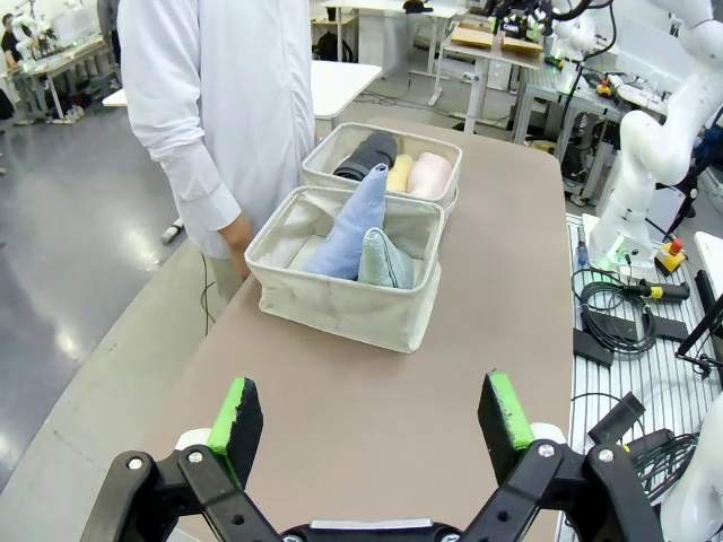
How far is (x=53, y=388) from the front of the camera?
4.748ft

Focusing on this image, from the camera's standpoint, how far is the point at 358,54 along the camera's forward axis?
3985mm

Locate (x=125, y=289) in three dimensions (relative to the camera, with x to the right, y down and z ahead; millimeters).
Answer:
(-1213, 67, 1880)

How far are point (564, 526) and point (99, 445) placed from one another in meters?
1.593

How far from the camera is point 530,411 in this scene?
55.8cm

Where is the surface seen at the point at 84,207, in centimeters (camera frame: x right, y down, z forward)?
(-195.1, -49.1, 240.1)

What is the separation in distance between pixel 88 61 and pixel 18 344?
151.62 inches

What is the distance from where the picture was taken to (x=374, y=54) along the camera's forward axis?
3.778 m

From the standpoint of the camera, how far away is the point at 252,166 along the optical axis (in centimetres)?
76.8

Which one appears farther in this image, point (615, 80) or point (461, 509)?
point (615, 80)

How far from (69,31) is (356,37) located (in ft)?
11.243

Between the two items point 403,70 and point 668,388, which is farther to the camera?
point 403,70

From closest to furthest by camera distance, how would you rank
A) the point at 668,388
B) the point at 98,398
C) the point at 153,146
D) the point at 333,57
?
the point at 153,146
the point at 668,388
the point at 98,398
the point at 333,57

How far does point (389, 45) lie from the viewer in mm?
3679

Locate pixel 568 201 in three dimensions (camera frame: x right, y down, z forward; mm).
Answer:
(1337, -482, 2363)

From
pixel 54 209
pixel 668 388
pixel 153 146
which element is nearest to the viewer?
pixel 153 146

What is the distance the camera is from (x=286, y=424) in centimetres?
54.6

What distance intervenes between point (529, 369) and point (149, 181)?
2775 mm

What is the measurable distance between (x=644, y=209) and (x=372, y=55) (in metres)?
3.671

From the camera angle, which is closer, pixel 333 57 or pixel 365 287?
pixel 365 287

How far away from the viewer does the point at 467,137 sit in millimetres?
1143

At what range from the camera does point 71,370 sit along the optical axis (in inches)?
59.94

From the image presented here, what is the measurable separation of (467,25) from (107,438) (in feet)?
9.393
